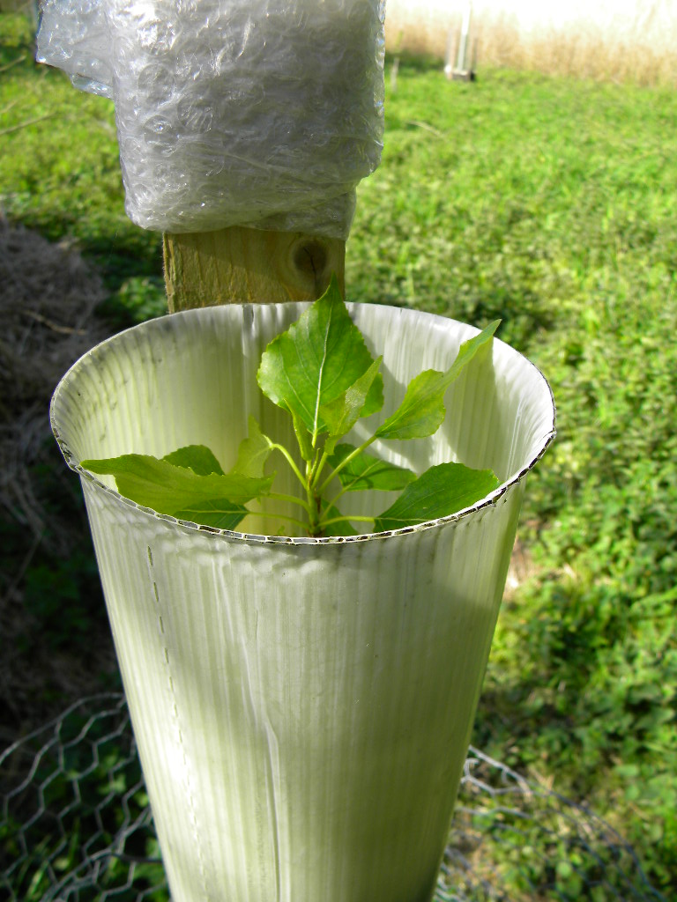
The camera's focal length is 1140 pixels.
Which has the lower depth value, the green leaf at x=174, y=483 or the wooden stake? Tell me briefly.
The green leaf is nearer the lens.
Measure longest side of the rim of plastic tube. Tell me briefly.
Looks like 95 millimeters.
